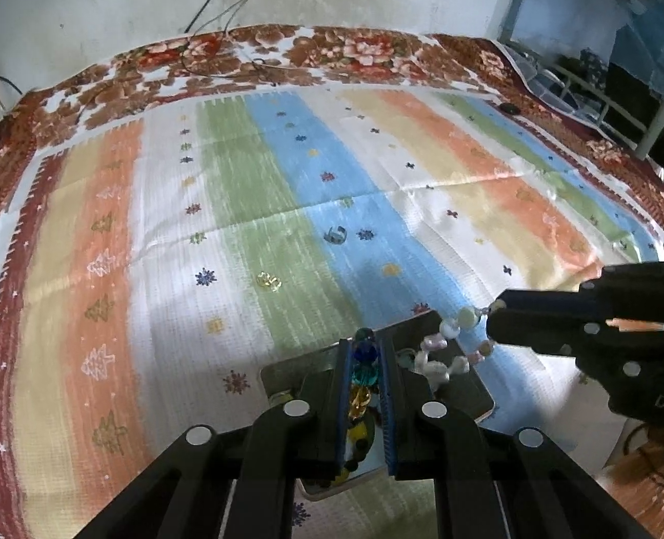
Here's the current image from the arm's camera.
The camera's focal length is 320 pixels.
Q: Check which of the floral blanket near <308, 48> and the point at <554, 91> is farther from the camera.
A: The point at <554, 91>.
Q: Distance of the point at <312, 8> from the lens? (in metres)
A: 0.810 metres.
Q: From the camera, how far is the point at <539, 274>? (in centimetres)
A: 35.4 centimetres.
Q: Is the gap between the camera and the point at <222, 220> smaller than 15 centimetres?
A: No.
